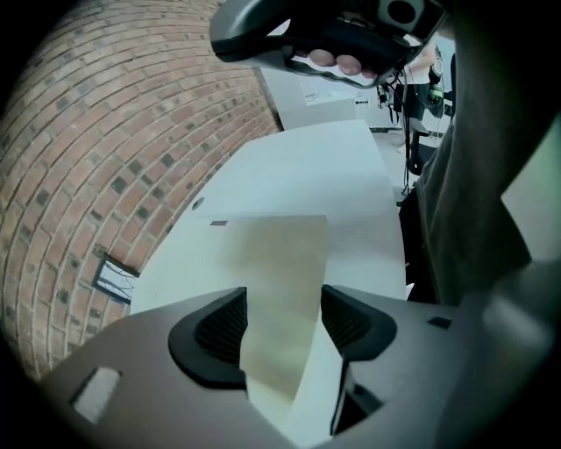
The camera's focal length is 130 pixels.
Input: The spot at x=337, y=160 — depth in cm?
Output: around 29.6 cm
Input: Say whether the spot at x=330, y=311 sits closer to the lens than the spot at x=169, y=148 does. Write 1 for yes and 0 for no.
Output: 1
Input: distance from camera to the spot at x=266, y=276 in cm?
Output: around 11.3 cm
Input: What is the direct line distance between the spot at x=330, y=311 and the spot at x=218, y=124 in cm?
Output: around 79.1 cm
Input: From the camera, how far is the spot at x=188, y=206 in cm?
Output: around 45.9 cm
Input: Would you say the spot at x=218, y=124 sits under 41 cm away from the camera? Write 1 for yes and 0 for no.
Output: 0
